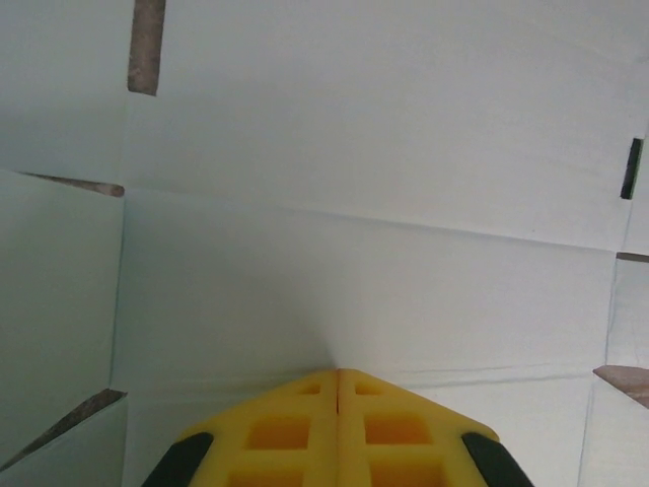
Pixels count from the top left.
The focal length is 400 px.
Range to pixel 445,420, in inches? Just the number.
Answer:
2.6
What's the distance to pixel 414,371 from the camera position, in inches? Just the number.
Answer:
4.2
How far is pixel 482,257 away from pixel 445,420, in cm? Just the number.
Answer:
5.6
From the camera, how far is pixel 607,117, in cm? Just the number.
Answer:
12.7
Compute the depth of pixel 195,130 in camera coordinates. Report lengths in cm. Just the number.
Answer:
8.1
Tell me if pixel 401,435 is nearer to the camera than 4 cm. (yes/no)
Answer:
No
